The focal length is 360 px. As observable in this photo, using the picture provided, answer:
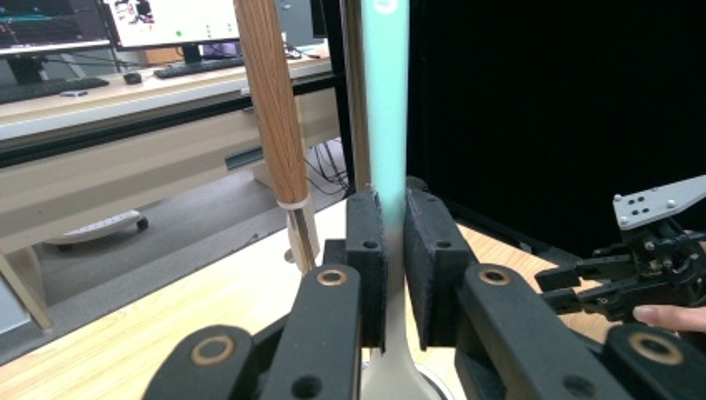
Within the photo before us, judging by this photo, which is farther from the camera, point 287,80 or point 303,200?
point 303,200

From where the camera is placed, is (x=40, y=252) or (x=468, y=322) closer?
(x=468, y=322)

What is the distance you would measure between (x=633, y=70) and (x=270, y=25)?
90.0 cm

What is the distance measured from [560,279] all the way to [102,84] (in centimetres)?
159.8

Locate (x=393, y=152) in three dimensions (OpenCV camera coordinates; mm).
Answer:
(11, -13, 96)

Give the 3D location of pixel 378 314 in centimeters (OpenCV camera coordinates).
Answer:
(0.6, 2.5, 8.0)

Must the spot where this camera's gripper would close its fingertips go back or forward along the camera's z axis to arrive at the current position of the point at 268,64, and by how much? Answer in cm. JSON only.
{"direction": "forward", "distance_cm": 3.2}

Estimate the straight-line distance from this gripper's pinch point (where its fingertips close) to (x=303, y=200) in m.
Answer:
0.072

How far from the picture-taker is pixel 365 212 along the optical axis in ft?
0.304

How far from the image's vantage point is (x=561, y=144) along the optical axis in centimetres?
93.3

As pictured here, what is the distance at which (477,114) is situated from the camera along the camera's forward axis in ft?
3.686

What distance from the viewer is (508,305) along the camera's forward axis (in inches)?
2.47

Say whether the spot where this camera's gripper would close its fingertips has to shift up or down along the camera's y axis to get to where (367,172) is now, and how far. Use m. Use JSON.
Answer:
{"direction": "up", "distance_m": 0.024}

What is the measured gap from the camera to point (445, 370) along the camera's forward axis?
395 mm

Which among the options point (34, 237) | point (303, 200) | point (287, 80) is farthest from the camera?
point (34, 237)

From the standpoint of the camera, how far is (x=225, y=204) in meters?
2.006

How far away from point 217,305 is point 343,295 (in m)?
0.499

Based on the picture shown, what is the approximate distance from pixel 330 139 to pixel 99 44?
103.5 centimetres

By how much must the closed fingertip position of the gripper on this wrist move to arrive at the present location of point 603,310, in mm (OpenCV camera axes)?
(210, 90, 201)

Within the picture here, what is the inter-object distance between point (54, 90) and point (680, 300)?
5.568 ft

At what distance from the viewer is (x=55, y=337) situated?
1.258m

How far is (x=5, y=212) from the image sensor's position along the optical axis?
44.50 inches

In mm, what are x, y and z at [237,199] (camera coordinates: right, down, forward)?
(-660, -7, 2048)

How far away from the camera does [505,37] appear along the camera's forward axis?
0.965m

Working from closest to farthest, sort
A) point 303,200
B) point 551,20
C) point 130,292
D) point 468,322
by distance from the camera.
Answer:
point 468,322 < point 303,200 < point 551,20 < point 130,292

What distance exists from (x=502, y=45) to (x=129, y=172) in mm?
1313

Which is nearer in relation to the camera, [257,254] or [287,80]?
[287,80]
